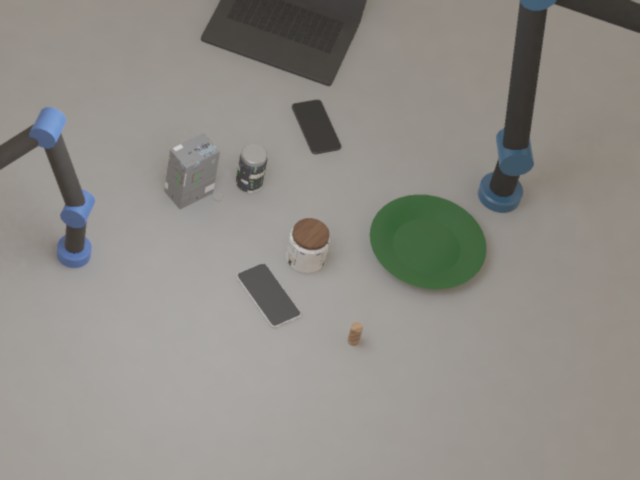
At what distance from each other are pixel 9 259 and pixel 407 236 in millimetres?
887

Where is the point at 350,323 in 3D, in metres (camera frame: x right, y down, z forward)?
(0.066, 0.181, 4.465)

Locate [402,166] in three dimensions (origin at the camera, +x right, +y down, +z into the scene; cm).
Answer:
(19.0, -16.9, 475.6)

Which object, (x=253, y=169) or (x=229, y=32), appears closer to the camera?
(x=253, y=169)

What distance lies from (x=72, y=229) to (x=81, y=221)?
0.178 ft

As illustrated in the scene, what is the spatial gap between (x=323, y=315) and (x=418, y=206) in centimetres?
38.2

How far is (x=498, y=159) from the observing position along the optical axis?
4.64m

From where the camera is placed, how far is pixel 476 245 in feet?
15.18

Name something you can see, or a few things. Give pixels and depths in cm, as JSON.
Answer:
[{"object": "phone", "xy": [268, 295], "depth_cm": 446.7}, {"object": "box", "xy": [191, 171], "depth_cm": 449.3}]

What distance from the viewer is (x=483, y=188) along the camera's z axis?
4.71 m

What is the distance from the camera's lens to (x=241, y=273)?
14.740 ft

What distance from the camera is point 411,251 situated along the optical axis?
460.4cm

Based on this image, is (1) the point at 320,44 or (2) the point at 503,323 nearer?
(2) the point at 503,323

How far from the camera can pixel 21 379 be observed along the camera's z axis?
13.963ft

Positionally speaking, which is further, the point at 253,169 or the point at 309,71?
the point at 309,71

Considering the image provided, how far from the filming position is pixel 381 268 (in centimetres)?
456.8

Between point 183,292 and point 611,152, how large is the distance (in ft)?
3.67

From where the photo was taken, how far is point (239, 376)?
4.34 m
